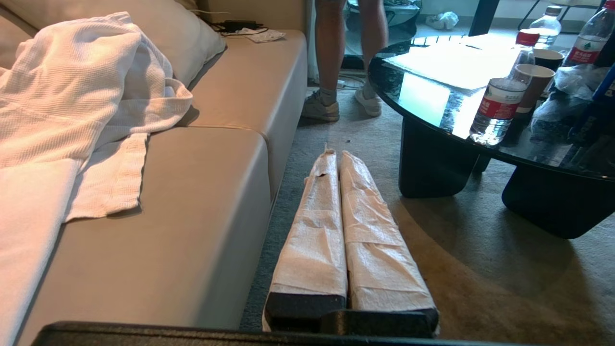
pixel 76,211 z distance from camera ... 45.4 centimetres
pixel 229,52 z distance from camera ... 107.2 centimetres
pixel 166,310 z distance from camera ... 34.5 centimetres
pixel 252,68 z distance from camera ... 97.7 centimetres
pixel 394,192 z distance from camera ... 118.3 centimetres
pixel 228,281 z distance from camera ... 46.1 centimetres
